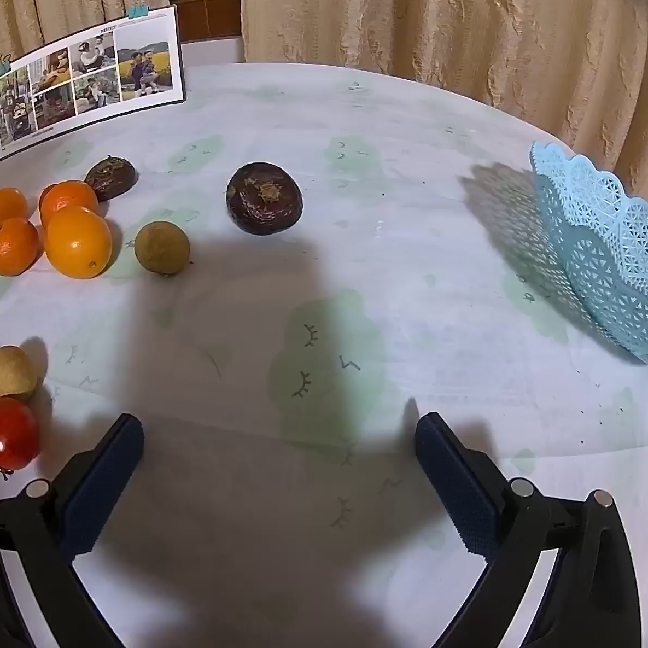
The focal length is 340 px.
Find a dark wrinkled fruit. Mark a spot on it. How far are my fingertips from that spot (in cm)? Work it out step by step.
Where the fingertips would meet: at (277, 417), depth ≈ 12.9 cm
Dark wrinkled fruit: at (265, 201), depth ≈ 16.4 cm
Ahead = object depth - fingertip depth = 16.4 - 12.9 = 3.5 cm
Right of the fingertips ≈ -0.6 cm
Down from the fingertips ≈ -9.9 cm
Straight-line distance = √(ahead² + right² + down²) = √(3.5² + (-0.6)² + (-9.9)²) = 10.5 cm
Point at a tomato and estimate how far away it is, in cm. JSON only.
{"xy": [6, 425], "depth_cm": 9.2}
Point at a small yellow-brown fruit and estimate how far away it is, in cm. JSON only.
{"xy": [162, 245], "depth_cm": 14.6}
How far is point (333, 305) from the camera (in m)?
0.146
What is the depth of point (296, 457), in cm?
10.9
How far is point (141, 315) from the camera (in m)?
0.147
